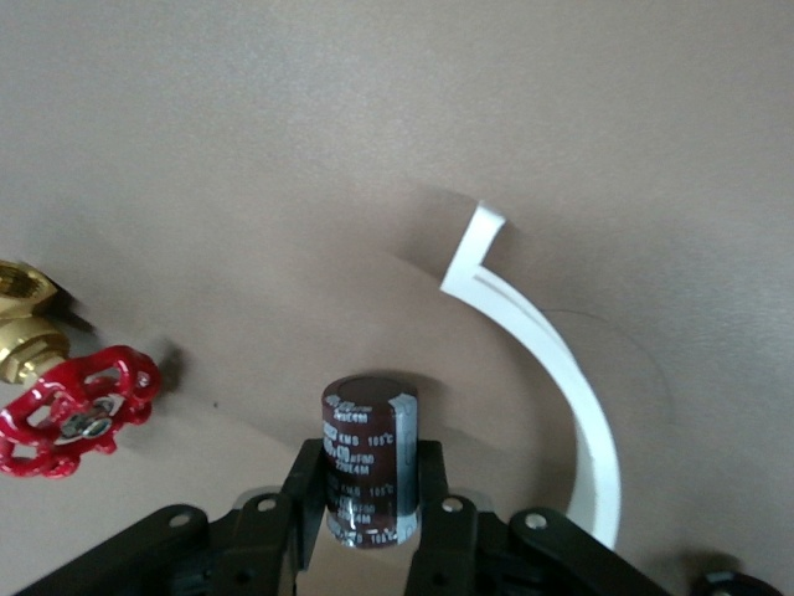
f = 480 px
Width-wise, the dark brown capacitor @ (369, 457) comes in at 2.8 cm.
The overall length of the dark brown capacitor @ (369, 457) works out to 5.1 cm.
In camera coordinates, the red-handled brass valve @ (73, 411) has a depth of 14.3 cm.
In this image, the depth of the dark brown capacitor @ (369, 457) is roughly 14.0 cm.
